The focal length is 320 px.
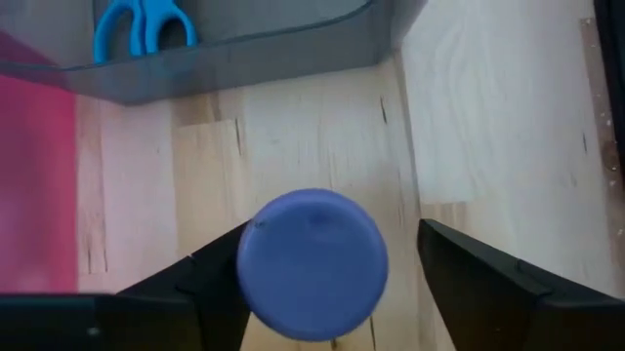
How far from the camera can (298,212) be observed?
0.234 feet

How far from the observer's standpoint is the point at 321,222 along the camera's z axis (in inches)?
2.81

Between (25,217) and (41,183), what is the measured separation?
0.021 metres

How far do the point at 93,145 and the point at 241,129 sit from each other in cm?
9.1

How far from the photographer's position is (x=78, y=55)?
0.606ft

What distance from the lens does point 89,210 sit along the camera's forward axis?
18.3cm

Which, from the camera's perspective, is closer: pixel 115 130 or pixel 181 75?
pixel 181 75

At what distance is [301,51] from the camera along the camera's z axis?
0.449 ft

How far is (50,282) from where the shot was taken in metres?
0.179

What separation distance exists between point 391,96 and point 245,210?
0.324 feet

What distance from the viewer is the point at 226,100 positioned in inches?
7.01

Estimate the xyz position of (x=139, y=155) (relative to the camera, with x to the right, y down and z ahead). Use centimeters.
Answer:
(-10.0, -1.3, 18.2)

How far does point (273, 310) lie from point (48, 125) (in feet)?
0.654

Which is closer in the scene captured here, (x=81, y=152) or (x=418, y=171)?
(x=418, y=171)

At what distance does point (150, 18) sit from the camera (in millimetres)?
172

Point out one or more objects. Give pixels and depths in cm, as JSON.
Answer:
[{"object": "purple-capped paint bottle", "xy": [312, 265], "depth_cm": 6.9}]

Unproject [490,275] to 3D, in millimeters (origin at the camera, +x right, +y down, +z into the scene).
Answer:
(38, 21, 68)
